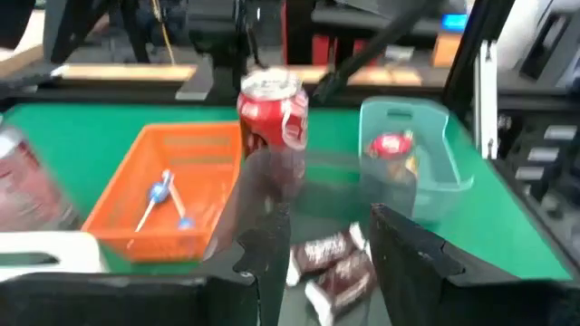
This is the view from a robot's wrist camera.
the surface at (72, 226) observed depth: 10 in
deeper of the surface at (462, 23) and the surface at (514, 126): the surface at (462, 23)
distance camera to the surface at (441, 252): 3 in
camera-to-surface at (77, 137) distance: 16 in
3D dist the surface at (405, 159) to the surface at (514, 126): 10 in
